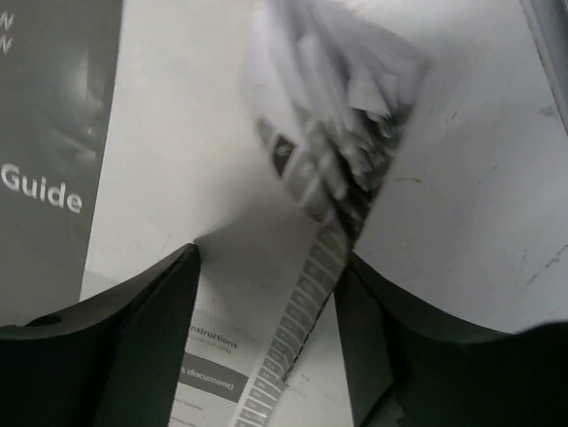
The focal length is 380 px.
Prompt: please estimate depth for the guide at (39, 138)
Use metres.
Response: 0.138 m

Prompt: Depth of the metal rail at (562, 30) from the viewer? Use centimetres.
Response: 11.7 cm

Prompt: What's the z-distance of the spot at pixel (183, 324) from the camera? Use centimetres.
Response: 12.3 cm

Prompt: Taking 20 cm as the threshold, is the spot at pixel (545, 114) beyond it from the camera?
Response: no

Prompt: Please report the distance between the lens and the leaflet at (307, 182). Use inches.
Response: 5.4 in

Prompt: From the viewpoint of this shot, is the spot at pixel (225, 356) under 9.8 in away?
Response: yes

